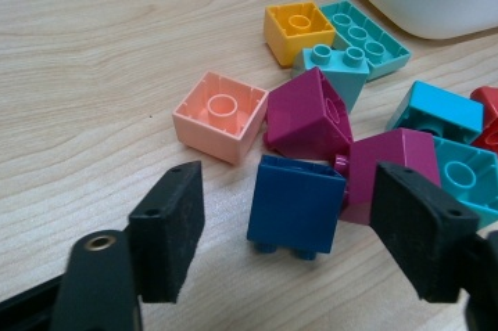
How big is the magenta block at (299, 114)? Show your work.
True span ≈ 4.1 cm
Edge pixels: (282, 85), (325, 159)
Span in the image = √((325 − 282)² + (159 − 85)²) = 86 px
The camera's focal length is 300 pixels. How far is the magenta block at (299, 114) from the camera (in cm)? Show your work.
Depth = focal length × true span ÷ span in the image = 300 × 4.1 ÷ 86 = 14.3 cm
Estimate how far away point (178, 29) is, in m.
0.19
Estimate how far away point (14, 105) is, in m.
0.15
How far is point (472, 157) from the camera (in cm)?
13.2
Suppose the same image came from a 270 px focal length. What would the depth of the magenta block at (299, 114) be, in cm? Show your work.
Depth = focal length × true span ÷ span in the image = 270 × 4.1 ÷ 86 = 12.9 cm
